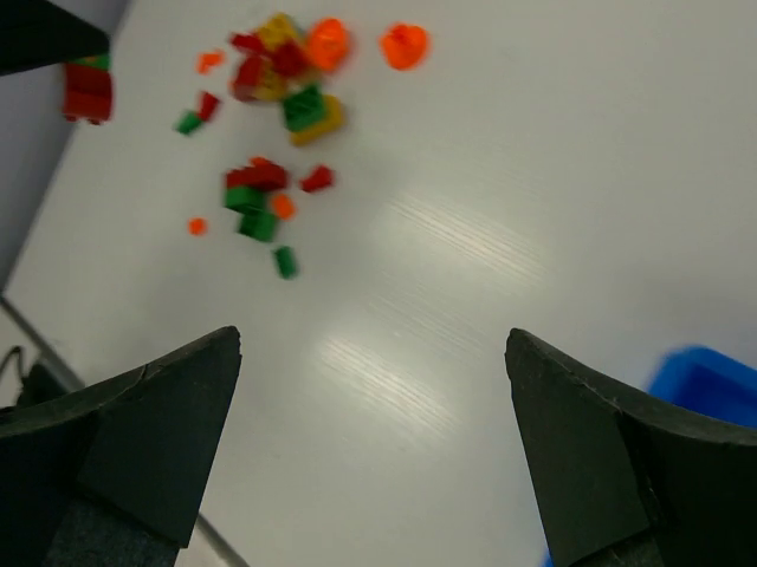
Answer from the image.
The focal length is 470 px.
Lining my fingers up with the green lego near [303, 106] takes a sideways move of 8.2 cm to the left.
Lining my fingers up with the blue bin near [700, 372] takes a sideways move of 18.2 cm to the right.
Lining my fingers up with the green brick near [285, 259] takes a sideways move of 10.2 cm to the left.
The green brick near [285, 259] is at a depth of 48.1 cm.
